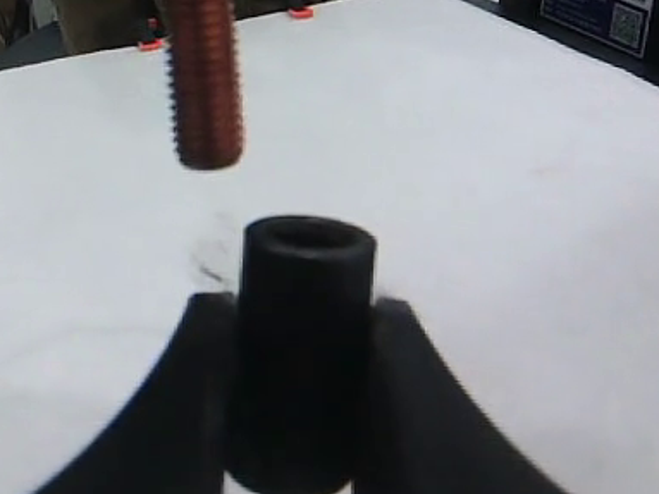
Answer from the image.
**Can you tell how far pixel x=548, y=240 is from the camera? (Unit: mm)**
Roughly 430 mm from the viewpoint.

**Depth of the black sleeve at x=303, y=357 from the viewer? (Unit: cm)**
About 10.8 cm.

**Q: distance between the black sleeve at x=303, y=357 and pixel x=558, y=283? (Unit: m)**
Roughly 0.314 m in a straight line.

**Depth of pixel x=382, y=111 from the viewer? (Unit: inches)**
The camera is 21.9 in from pixel x=382, y=111.

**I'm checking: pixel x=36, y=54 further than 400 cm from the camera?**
Nope

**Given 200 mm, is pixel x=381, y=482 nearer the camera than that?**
Yep

